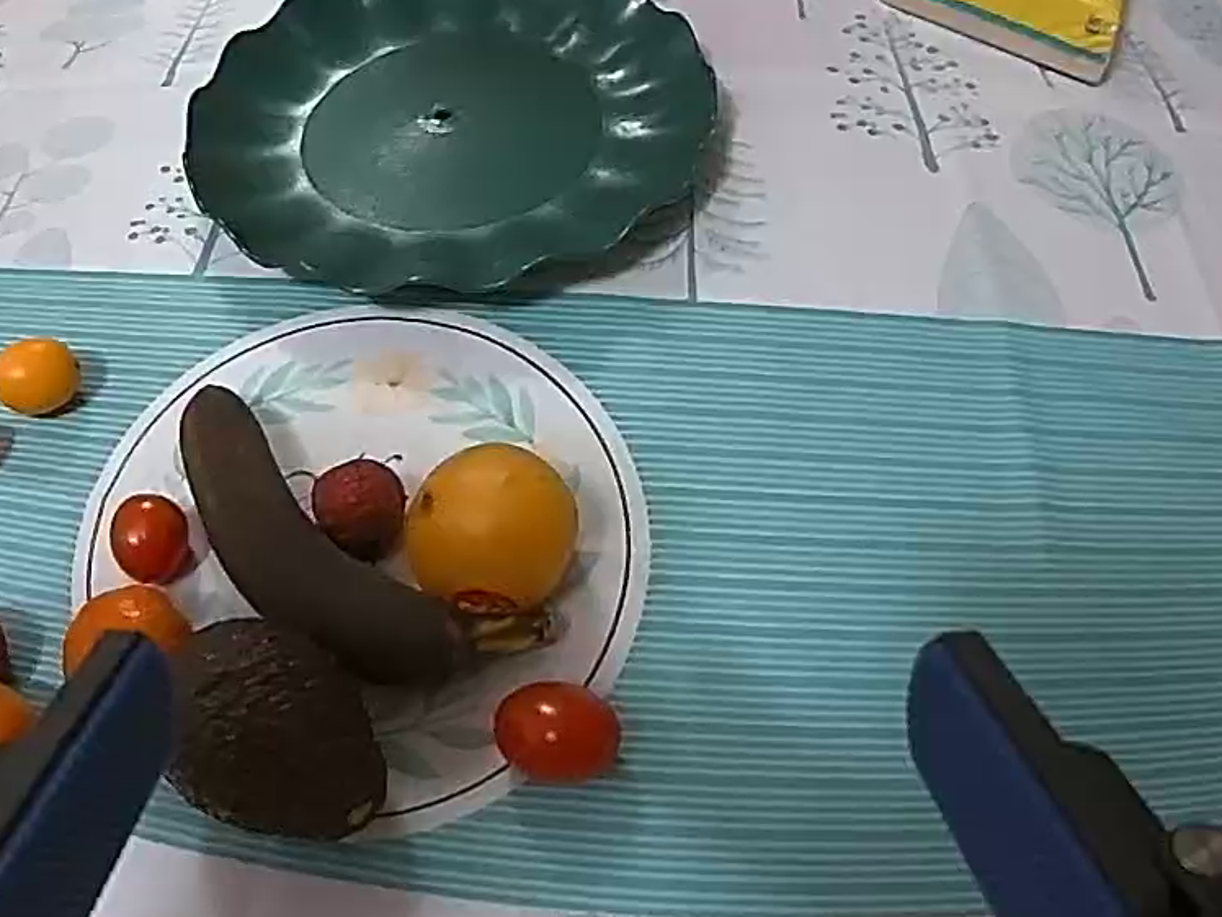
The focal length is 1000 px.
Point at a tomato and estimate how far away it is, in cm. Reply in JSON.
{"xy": [551, 731], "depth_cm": 26.7}
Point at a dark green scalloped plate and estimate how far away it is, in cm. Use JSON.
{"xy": [469, 118], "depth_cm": 45.3}
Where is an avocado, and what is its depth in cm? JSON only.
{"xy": [278, 746], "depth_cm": 24.1}
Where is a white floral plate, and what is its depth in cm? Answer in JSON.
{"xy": [405, 391], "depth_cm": 37.1}
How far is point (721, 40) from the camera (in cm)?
49.5
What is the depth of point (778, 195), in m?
0.42
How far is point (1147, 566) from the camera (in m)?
0.31
